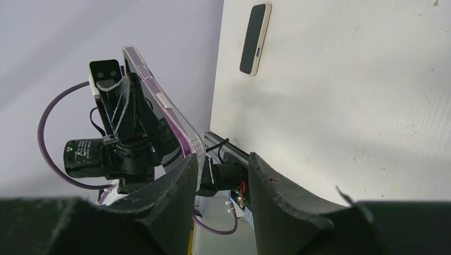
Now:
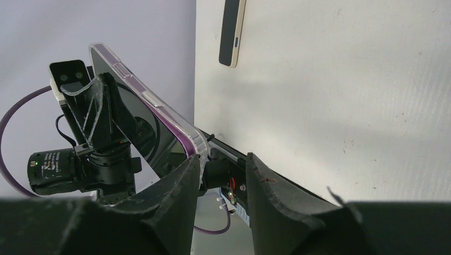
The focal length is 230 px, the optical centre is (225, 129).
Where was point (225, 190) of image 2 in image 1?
[235, 195]
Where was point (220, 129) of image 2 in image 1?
[235, 135]
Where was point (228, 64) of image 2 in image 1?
[248, 72]
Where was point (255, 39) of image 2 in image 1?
[276, 50]
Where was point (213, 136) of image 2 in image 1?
[227, 141]
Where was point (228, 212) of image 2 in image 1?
[236, 216]
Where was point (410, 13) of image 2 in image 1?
[425, 31]
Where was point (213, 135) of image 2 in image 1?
[227, 140]
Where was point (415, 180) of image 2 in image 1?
[421, 189]
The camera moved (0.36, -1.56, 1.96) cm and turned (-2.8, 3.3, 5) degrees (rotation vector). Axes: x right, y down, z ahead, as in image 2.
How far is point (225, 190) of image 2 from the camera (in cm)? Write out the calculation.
In image 1: (235, 195)
Lens distortion: small
Corrected for the turn = (235, 195) rotated by (2.8, -3.3, -5) degrees = (227, 182)
Disparity in y = 182 − 190 = -8 px, too small to triangulate
Depth ≈ 54.5 cm
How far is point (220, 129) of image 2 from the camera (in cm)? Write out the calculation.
In image 1: (235, 135)
Lens distortion: small
Corrected for the turn = (235, 135) rotated by (2.8, -3.3, -5) degrees = (222, 123)
Disparity in y = 123 − 129 = -6 px, too small to triangulate
Depth ≈ 58.0 cm
